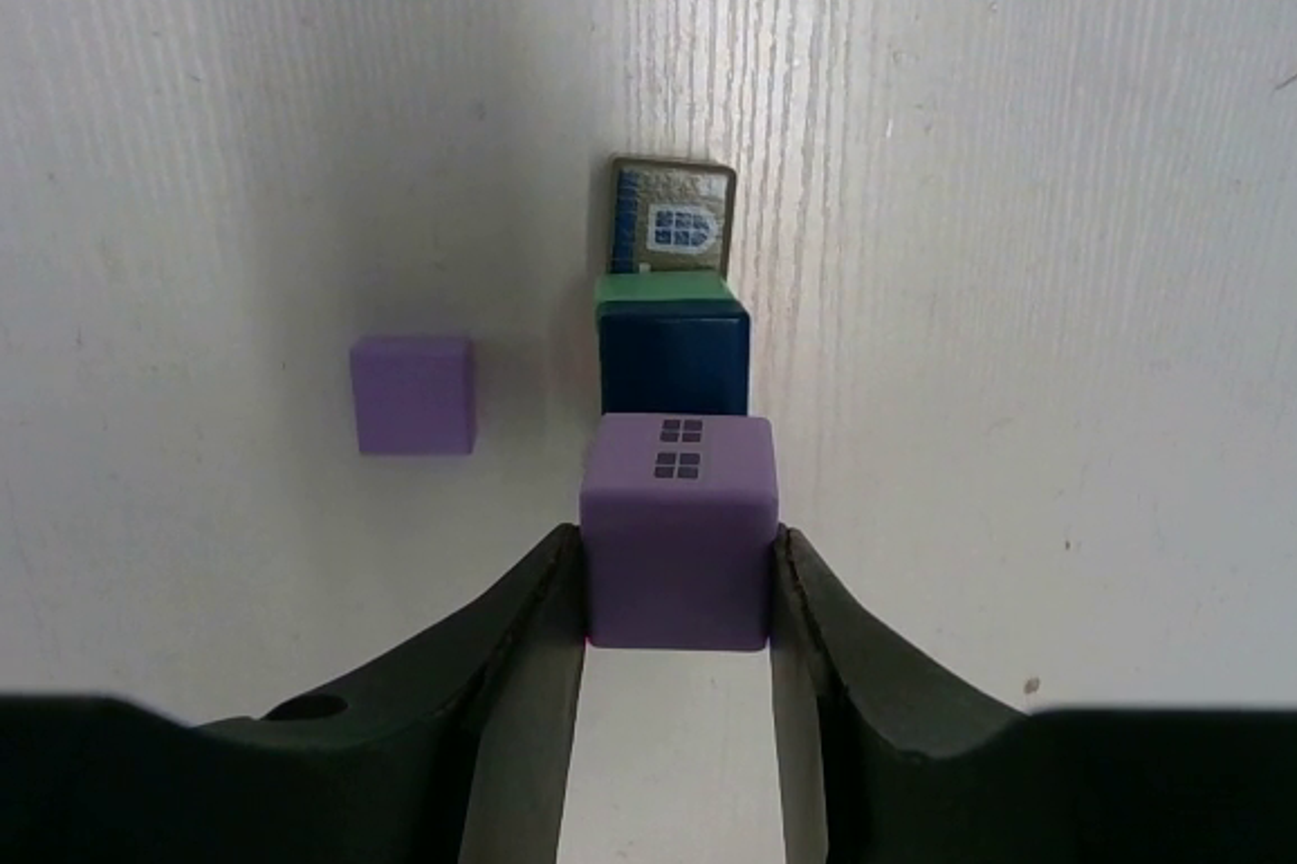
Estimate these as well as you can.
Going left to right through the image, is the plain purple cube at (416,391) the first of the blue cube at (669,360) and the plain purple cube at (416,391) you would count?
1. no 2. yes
2
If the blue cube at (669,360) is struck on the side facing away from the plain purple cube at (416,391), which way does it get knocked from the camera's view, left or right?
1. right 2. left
2
